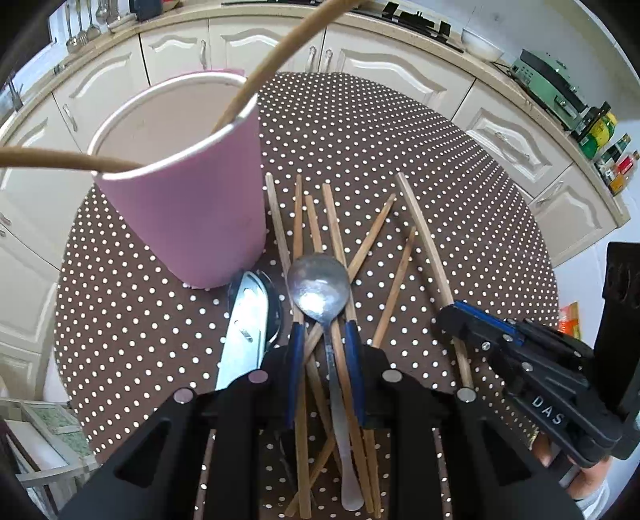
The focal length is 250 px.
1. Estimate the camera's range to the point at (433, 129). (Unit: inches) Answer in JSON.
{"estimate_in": 10.0}
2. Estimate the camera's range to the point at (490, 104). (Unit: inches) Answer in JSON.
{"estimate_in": 16.4}
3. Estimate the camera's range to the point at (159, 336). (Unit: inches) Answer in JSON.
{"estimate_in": 4.8}
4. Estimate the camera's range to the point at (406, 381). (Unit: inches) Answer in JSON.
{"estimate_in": 2.9}
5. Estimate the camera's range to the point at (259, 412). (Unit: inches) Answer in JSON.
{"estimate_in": 2.5}
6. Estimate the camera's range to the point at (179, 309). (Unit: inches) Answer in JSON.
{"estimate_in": 5.2}
